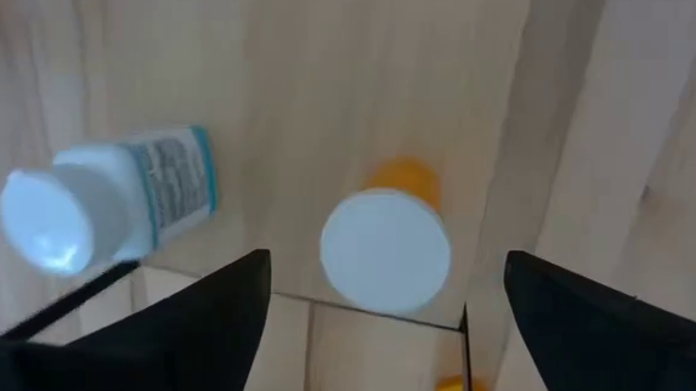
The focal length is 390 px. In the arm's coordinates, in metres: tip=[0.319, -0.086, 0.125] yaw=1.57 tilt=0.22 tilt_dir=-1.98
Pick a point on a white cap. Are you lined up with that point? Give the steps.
White cap: at (385, 250)
Spot straight below the gripper: (407, 233)
Error right in the image ≈ -0.008 m
Error up in the image ≈ -0.007 m
Image right, in the arm's axes = (cos(yaw), sin(yaw)) = (cos(1.57), sin(1.57)) = (0.001, 1.000)
Image up, in the arm's axes = (-sin(yaw), cos(yaw)) = (-1.000, 0.001)
Move = error right · image right + error up · image up = -0.008 · (0.001, 1.000) + (-0.007) · (-1.000, 0.001) = (0.007, -0.008) m
Target = tip + move = (0.319, -0.086) + (0.007, -0.008) = (0.326, -0.094) m
Distance to move = √(0.007² + (-0.008)²) = 0.011 m
Lined up (within 0.02 m)? 0.011 < 0.02, so yes
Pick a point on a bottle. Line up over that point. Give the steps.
Bottle: at (91, 211)
Spot straight below the gripper: (407, 233)
Error right in the image ≈ -0.112 m
Error up in the image ≈ 0.009 m
Image right, in the arm's axes = (cos(yaw), sin(yaw)) = (cos(1.57), sin(1.57)) = (0.001, 1.000)
Image up, in the arm's axes = (-sin(yaw), cos(yaw)) = (-1.000, 0.001)
Move = error right · image right + error up · image up = -0.112 · (0.001, 1.000) + 0.009 · (-1.000, 0.001) = (-0.009, -0.112) m
Target = tip + move = (0.319, -0.086) + (-0.009, -0.112) = (0.310, -0.198) m
Distance to move = √((-0.009)² + (-0.112)²) = 0.112 m
Already lined up (within 0.02 m)? 0.112 ≥ 0.02, so no
